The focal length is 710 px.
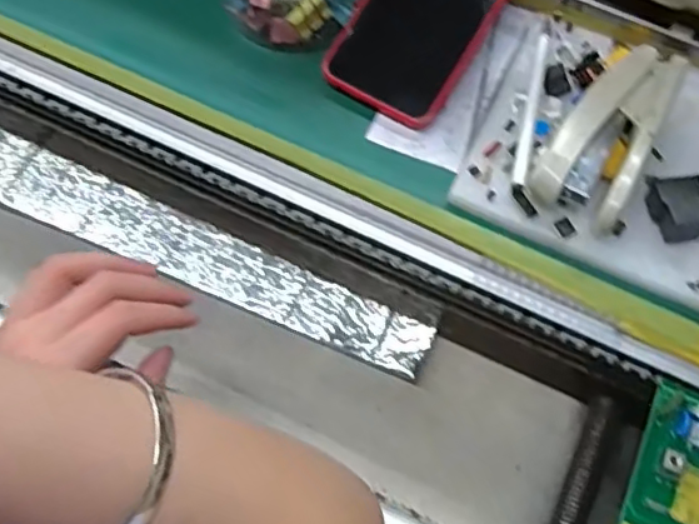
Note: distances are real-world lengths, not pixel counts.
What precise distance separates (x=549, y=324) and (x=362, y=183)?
13.4cm

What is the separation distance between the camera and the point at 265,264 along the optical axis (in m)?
0.511

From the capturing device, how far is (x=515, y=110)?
1.366 feet

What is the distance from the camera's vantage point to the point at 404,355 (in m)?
0.479

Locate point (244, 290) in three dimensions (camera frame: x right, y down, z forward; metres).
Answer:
(-0.072, 0.019, 0.503)

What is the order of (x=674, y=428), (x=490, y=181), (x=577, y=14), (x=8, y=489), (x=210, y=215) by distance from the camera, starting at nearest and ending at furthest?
(x=8, y=489), (x=674, y=428), (x=490, y=181), (x=577, y=14), (x=210, y=215)

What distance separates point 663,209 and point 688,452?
0.131m

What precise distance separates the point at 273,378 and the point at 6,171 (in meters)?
0.252

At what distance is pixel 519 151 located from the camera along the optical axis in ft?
1.319

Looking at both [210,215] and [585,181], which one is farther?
[210,215]

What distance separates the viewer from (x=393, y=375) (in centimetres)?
48.3

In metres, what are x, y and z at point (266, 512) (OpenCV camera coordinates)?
(-0.027, 0.085, 0.250)

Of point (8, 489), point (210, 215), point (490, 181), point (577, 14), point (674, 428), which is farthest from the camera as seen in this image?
point (210, 215)

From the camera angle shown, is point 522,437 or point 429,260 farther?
point 522,437

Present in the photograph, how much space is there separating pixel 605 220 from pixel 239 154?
0.212m

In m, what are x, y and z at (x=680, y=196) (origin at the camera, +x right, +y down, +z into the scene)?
(0.182, -0.036, 0.372)

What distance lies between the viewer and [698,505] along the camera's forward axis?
35.0 centimetres

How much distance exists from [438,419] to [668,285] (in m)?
0.177

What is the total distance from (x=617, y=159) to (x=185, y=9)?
0.970ft

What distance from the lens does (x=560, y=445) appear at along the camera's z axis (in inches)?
18.04

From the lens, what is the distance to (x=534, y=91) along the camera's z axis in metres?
0.417

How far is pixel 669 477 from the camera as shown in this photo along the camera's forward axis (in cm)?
35.4
